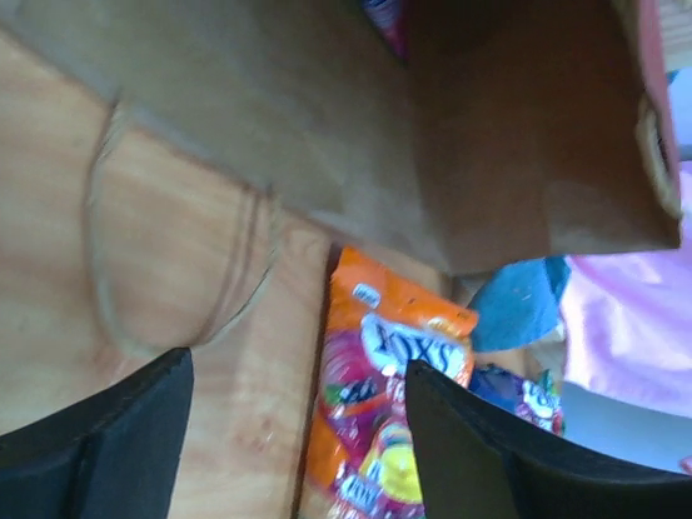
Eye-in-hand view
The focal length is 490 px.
### Looking at the picture, is the red-orange packet at (386, 424) to the right or to the left of the fingertips?
Right

### In the frame, are the gripper jaws left or right of the bag at (417, 161)?
Left

### To place the bag at (417, 161) at the red-orange packet at (386, 424), would a person move it down or up in the picture?
Down

